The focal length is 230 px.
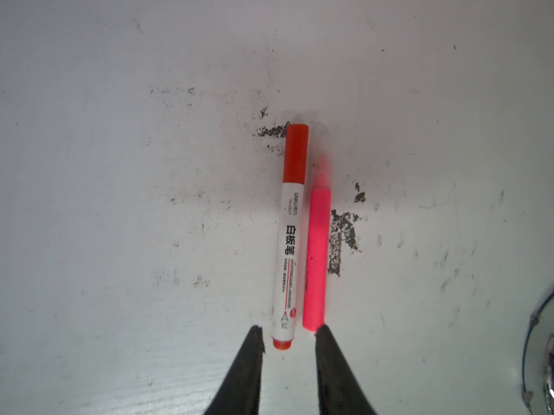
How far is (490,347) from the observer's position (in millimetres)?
188

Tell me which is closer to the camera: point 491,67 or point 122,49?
point 122,49

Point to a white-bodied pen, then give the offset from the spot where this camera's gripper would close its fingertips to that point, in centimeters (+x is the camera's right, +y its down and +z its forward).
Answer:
(287, 258), offset (0.3, -1.5, 6.9)

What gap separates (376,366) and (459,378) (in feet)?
0.243

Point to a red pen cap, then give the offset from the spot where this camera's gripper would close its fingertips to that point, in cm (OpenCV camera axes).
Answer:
(296, 152), offset (1.0, -8.4, 6.5)

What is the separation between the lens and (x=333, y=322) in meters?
0.176

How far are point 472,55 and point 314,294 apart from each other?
0.751ft

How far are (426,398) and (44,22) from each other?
37.4cm

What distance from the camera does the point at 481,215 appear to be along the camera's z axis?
0.187 meters

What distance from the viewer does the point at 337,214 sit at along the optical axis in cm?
17.7

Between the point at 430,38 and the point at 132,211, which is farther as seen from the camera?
the point at 430,38

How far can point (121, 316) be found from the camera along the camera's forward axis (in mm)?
163

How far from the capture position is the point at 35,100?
0.159 meters

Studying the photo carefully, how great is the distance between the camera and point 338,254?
0.177 meters

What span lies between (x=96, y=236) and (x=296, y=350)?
156 millimetres

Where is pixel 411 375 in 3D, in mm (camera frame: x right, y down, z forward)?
(107, 125, 181)

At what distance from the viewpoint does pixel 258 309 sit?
0.172 m

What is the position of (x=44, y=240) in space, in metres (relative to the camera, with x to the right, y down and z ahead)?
(-0.148, 0.020, 0.159)

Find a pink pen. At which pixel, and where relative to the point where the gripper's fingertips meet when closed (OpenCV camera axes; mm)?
(316, 258), offset (24, -16, 67)
